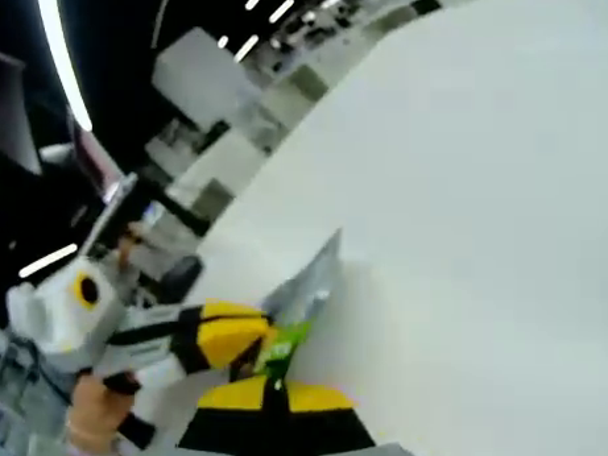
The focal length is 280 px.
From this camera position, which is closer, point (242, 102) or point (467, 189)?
point (467, 189)

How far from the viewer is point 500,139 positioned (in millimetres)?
152

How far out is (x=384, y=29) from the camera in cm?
194.8

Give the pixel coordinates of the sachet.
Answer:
[302, 299]

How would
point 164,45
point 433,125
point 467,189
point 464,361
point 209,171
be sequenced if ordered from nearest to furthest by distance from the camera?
point 464,361, point 467,189, point 433,125, point 209,171, point 164,45

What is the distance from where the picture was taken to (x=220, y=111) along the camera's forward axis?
3.78 meters

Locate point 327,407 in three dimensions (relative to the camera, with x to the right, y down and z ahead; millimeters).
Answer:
(9, 60, 80)

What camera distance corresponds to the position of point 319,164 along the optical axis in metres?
0.33

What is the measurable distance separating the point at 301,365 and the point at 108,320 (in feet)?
0.50

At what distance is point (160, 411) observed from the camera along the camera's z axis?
0.21m

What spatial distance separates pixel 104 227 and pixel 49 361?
421 millimetres

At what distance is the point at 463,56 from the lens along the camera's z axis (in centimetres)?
27.2

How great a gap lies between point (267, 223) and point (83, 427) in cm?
29.5

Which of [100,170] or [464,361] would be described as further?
[100,170]

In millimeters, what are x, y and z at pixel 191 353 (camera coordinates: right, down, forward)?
(-73, 82, 159)

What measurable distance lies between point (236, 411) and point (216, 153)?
202.4cm

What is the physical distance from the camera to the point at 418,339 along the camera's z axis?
113 millimetres

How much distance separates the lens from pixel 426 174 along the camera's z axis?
185 millimetres
